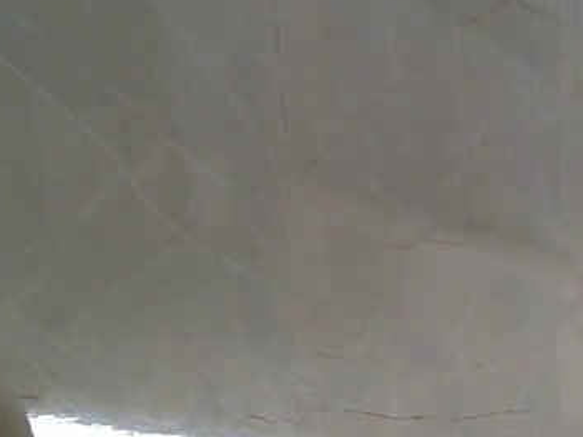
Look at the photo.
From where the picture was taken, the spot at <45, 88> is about 0.087 m away.
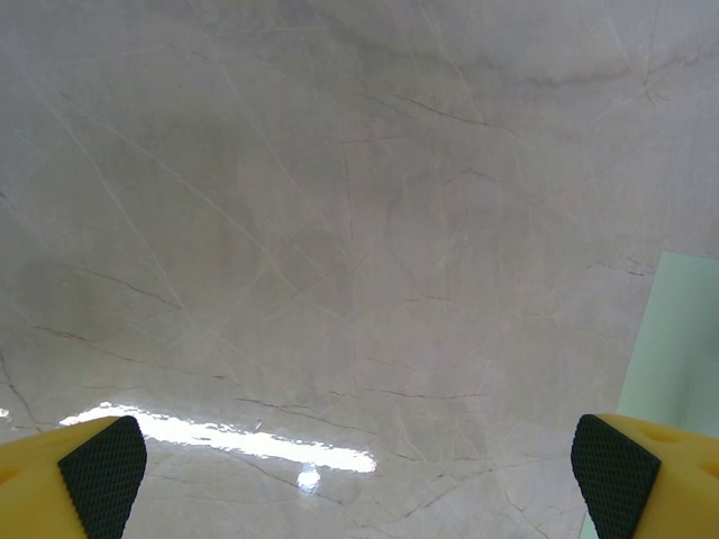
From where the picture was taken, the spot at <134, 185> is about 0.106 m away.
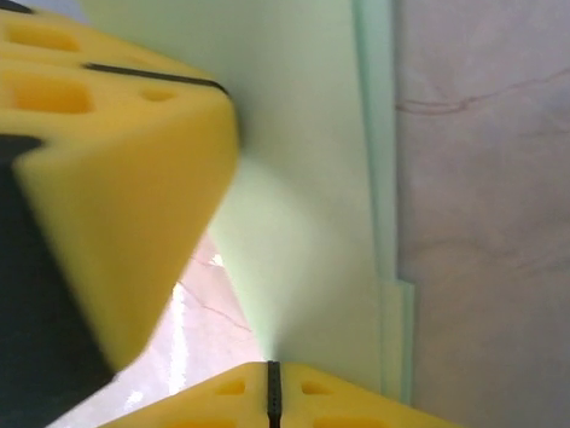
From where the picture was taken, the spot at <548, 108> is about 0.052 m away.
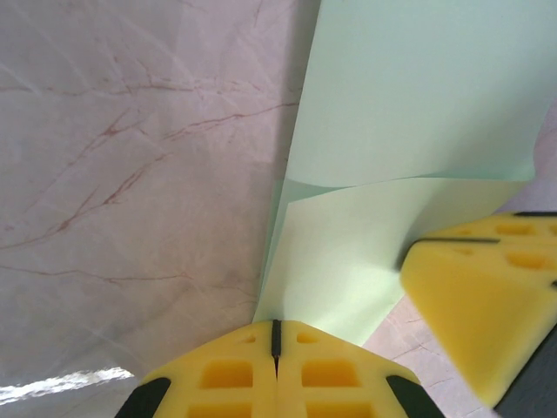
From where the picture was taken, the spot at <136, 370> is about 0.078 m away.
